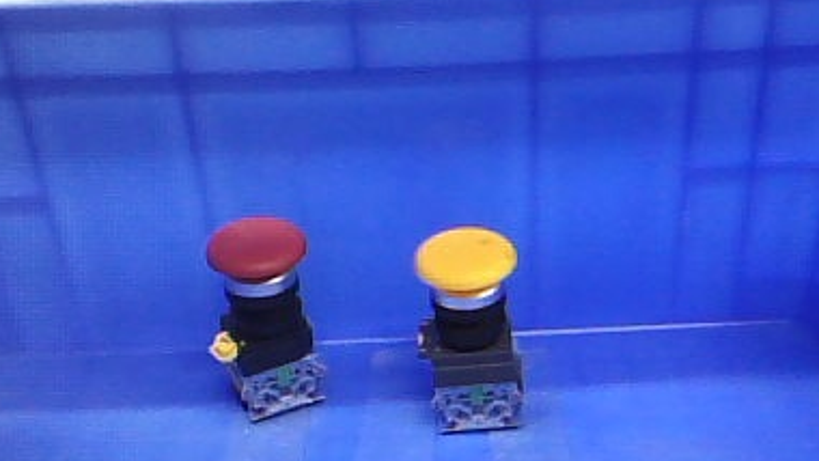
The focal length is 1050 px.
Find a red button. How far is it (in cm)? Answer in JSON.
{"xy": [255, 248], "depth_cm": 40.2}
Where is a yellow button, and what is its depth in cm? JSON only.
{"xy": [462, 261], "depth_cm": 39.0}
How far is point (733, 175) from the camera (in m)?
0.443
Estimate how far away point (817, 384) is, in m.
0.442
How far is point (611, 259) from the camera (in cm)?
46.1
